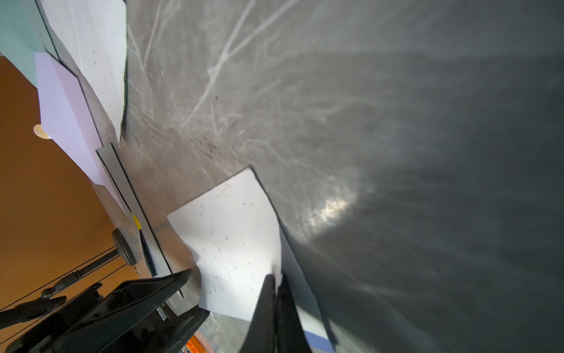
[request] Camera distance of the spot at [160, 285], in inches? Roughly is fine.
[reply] 7 in.
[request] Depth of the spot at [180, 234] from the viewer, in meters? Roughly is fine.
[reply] 0.18 m.
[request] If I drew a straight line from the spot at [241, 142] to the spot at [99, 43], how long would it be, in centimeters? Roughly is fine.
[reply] 15 cm.
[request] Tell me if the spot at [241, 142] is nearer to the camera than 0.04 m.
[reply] No.
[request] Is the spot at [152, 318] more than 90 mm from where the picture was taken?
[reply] Yes.
